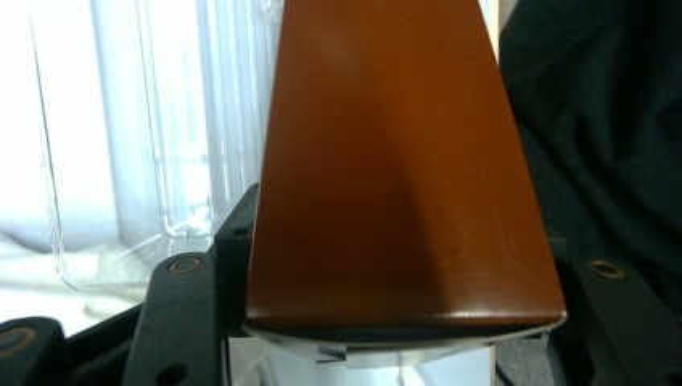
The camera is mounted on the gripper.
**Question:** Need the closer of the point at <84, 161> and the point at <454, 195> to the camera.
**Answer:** the point at <454, 195>

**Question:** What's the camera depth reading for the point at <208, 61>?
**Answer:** 20.1 cm

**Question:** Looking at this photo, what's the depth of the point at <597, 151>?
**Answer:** 25.5 cm

